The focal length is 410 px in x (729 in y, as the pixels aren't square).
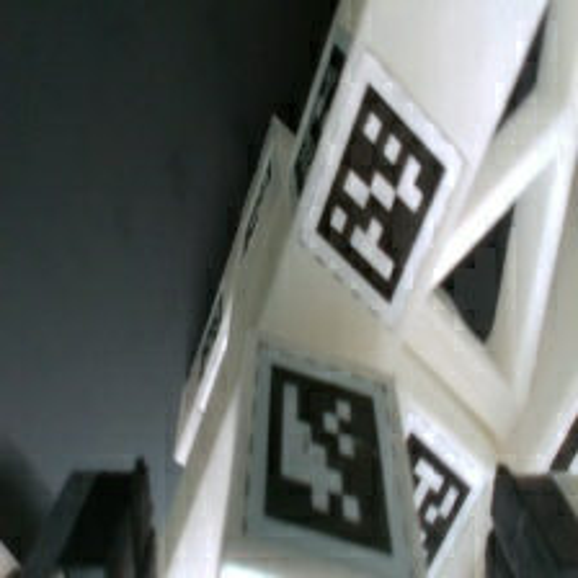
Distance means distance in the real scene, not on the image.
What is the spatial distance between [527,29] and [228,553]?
76mm

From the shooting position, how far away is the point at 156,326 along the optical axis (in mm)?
199

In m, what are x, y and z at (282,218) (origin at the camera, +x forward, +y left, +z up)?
(0.100, 0.003, 0.009)

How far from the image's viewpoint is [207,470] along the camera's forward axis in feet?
0.32

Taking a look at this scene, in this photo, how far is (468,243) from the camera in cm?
9.6

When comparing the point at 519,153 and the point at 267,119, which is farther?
the point at 267,119

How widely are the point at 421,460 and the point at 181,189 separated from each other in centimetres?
12.6

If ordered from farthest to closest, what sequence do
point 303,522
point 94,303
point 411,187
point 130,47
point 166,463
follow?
point 166,463
point 94,303
point 130,47
point 411,187
point 303,522

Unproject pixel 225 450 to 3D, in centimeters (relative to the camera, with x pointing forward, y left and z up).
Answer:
(9.7, 1.6, -2.2)

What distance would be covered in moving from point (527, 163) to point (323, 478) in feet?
0.21

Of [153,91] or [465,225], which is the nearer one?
[465,225]

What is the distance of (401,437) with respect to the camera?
7.4cm

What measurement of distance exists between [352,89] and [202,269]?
4.99 inches

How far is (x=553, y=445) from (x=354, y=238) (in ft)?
0.19

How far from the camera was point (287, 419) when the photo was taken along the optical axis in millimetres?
70

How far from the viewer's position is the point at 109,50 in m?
0.17

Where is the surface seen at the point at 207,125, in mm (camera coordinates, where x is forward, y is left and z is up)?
(178, 37, 39)

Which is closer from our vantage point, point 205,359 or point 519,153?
point 519,153

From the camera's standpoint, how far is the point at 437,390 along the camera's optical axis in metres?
0.10

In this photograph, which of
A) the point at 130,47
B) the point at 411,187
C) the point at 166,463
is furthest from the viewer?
the point at 166,463

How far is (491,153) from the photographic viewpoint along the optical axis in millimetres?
97

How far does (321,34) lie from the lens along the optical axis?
6.78 inches

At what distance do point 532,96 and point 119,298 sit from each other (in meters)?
0.17
